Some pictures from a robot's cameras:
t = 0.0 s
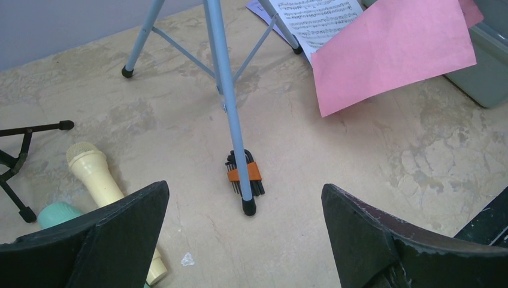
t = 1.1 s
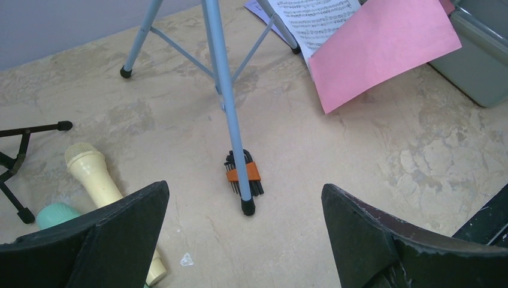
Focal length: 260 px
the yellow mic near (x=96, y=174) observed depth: 0.365 metres
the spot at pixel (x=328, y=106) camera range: 0.447 metres
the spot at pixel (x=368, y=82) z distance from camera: 0.394 metres
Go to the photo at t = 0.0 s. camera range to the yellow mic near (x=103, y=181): 0.362 metres
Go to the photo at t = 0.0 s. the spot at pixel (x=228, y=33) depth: 0.589 metres
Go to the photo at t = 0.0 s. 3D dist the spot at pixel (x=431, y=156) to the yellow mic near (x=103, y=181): 0.518 metres
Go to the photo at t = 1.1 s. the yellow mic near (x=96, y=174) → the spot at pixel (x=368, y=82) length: 0.423 metres
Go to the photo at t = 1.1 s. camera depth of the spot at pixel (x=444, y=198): 0.395 metres
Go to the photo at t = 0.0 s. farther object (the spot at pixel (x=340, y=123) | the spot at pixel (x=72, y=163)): The spot at pixel (x=340, y=123)
